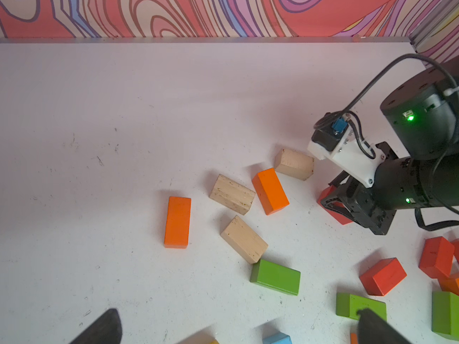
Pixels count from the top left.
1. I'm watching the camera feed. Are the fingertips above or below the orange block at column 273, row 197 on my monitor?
below
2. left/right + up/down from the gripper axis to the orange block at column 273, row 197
0.057 m to the right / 0.086 m down
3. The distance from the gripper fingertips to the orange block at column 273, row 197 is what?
about 0.270 m
